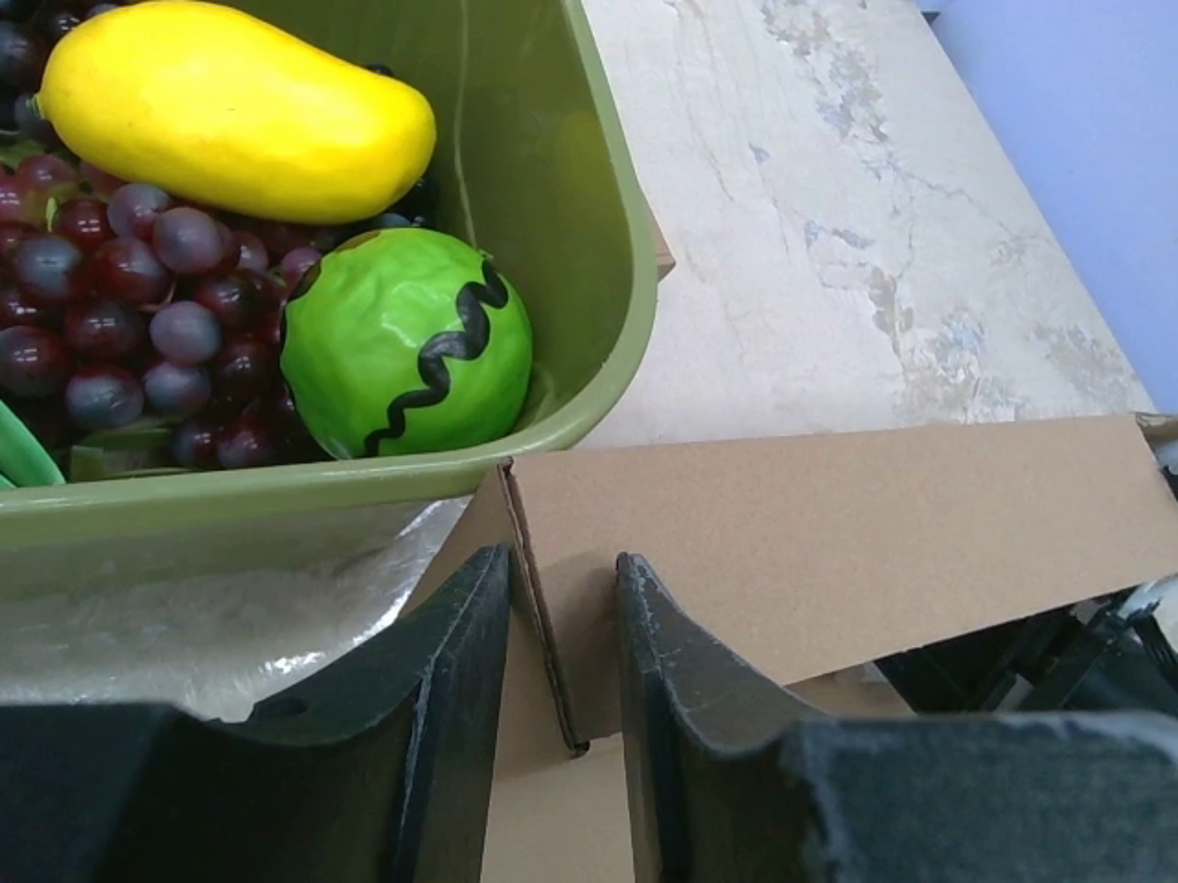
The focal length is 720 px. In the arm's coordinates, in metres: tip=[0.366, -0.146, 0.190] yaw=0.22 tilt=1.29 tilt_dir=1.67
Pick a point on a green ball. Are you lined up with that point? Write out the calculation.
Green ball: pixel (407, 341)
Spot straight below the gripper: (561, 566)
Gap right in the image ≈ -0.031 m
Gap up in the image ≈ 0.073 m
Image right, in the arm's axes = (cos(yaw), sin(yaw)) = (cos(0.22), sin(0.22)) = (0.976, 0.218)
Image up, in the arm's axes = (-sin(yaw), cos(yaw)) = (-0.218, 0.976)
Move = gap right × image right + gap up × image up = -0.031 × (0.976, 0.218) + 0.073 × (-0.218, 0.976) = (-0.046, 0.064) m
Target = tip + move = (0.366, -0.146) + (-0.046, 0.064) = (0.320, -0.082) m
Length of the move = √((-0.046)² + 0.064²) = 0.079 m
Lined up (within 0.02 m)? 0.079 ≥ 0.02, so no
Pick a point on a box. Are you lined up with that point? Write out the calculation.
Box: pixel (829, 552)
Spot straight below the gripper: (561, 566)
Gap right in the image ≈ 0.066 m
Gap up in the image ≈ 0.009 m
Image right, in the arm's axes = (cos(yaw), sin(yaw)) = (cos(0.22), sin(0.22)) = (0.976, 0.218)
Image up, in the arm's axes = (-sin(yaw), cos(yaw)) = (-0.218, 0.976)
Move = gap right × image right + gap up × image up = 0.066 × (0.976, 0.218) + 0.009 × (-0.218, 0.976) = (0.062, 0.023) m
Target = tip + move = (0.366, -0.146) + (0.062, 0.023) = (0.428, -0.123) m
Length of the move = √(0.062² + 0.023²) = 0.066 m
Lined up (within 0.02 m)? 0.066 ≥ 0.02, so no
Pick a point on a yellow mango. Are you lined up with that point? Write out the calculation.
Yellow mango: pixel (194, 100)
Spot straight below the gripper: (561, 566)
Gap right in the image ≈ -0.103 m
Gap up in the image ≈ 0.150 m
Image right, in the arm's axes = (cos(yaw), sin(yaw)) = (cos(0.22), sin(0.22)) = (0.976, 0.218)
Image up, in the arm's axes = (-sin(yaw), cos(yaw)) = (-0.218, 0.976)
Move = gap right × image right + gap up × image up = -0.103 × (0.976, 0.218) + 0.150 × (-0.218, 0.976) = (-0.133, 0.124) m
Target = tip + move = (0.366, -0.146) + (-0.133, 0.124) = (0.233, -0.022) m
Length of the move = √((-0.133)² + 0.124²) = 0.182 m
Lined up (within 0.02 m)? 0.182 ≥ 0.02, so no
